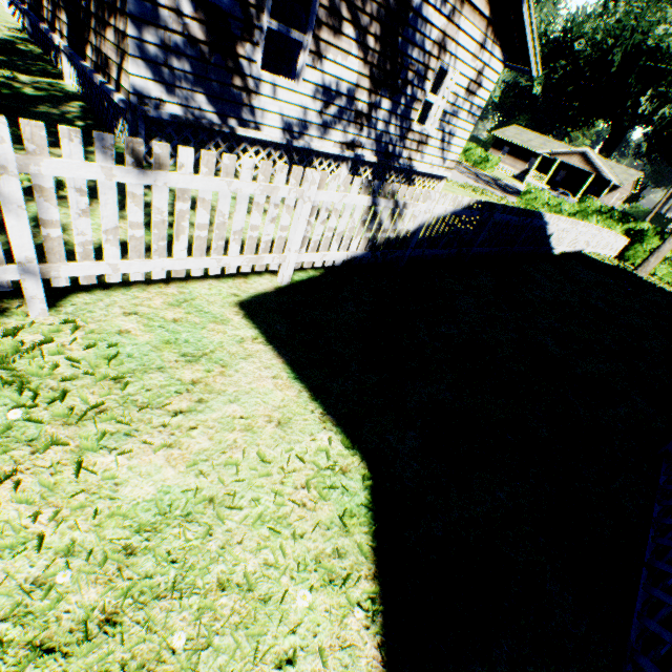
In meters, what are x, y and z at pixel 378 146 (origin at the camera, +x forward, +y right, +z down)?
(9.16, 1.16, -5.17)

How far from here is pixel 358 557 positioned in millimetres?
2117

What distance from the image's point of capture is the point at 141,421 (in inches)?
93.4

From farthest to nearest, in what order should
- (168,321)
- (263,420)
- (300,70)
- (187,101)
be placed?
(300,70)
(187,101)
(168,321)
(263,420)

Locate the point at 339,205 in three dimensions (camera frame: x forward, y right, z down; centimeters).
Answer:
(420, 5, -163)

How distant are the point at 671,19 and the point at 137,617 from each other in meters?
87.5

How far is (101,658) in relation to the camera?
148 centimetres

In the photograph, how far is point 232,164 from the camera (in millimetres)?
3055

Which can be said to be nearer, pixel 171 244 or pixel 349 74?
pixel 171 244

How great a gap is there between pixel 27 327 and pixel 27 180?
2.97 m

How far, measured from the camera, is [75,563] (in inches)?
67.2

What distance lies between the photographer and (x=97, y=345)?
2.75m

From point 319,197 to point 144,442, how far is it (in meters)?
3.02

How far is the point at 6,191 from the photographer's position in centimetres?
218

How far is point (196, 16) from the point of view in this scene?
520cm

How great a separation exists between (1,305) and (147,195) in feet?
9.76

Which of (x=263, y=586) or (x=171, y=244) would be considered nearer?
(x=263, y=586)

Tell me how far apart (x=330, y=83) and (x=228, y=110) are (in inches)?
94.7

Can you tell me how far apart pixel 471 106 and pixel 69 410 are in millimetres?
12770

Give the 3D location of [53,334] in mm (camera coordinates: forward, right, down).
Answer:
(2701, -2275, -13)

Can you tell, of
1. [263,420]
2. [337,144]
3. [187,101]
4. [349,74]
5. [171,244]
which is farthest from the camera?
[337,144]

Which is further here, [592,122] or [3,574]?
[592,122]

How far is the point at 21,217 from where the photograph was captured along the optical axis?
231cm
